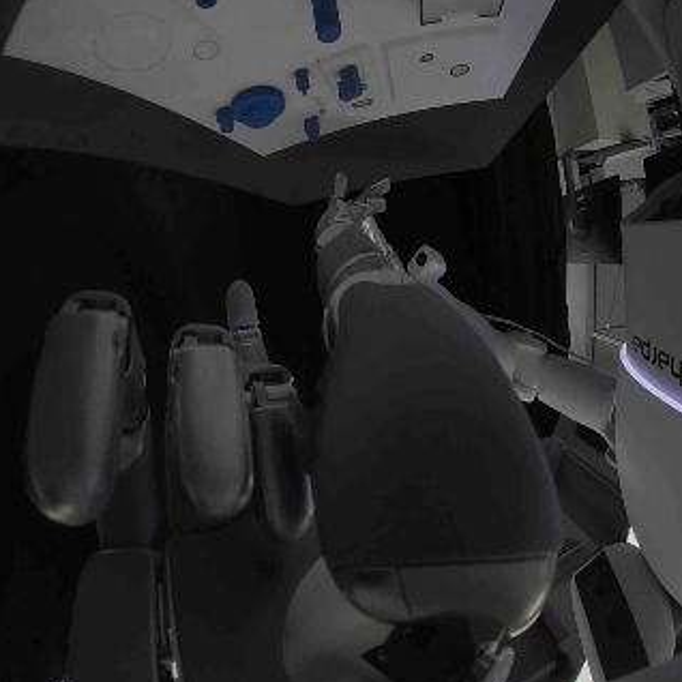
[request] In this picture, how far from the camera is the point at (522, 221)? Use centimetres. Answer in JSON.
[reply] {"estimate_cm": 125.5}
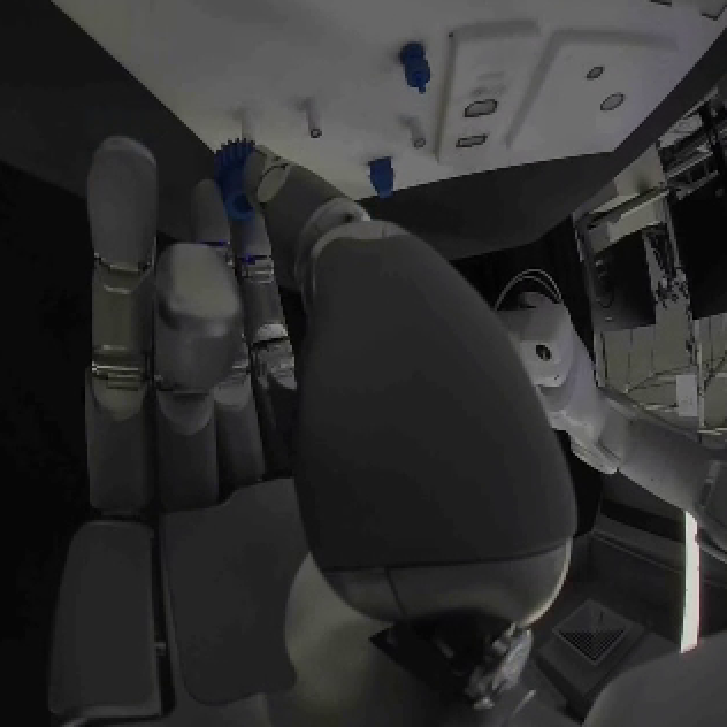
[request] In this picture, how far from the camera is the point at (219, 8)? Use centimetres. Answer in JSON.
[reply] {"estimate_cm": 8.0}
